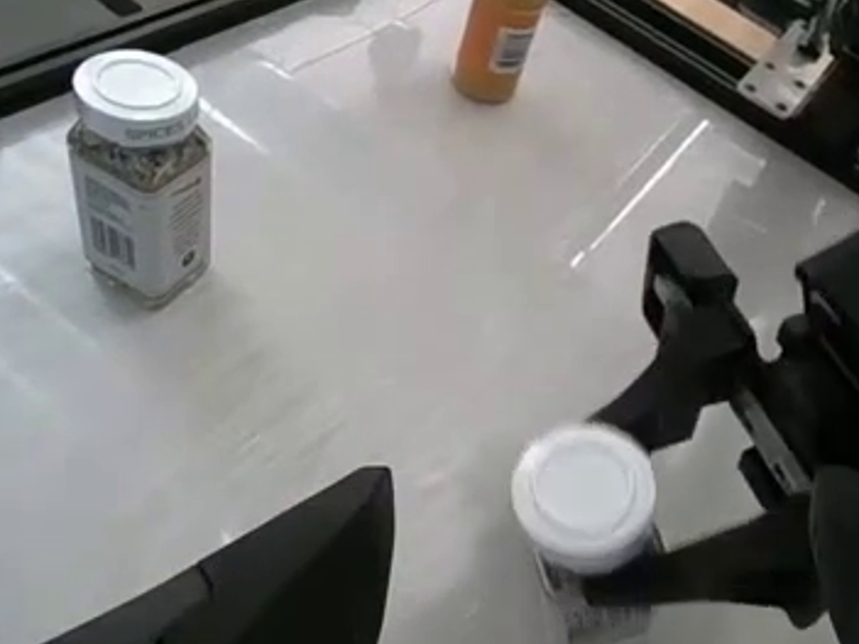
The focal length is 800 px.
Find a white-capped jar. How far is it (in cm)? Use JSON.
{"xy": [138, 145], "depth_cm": 30.5}
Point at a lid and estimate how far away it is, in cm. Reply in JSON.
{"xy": [133, 89], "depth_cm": 30.5}
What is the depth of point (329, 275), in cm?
42.3
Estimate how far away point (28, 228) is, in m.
0.380
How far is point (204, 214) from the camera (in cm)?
36.8
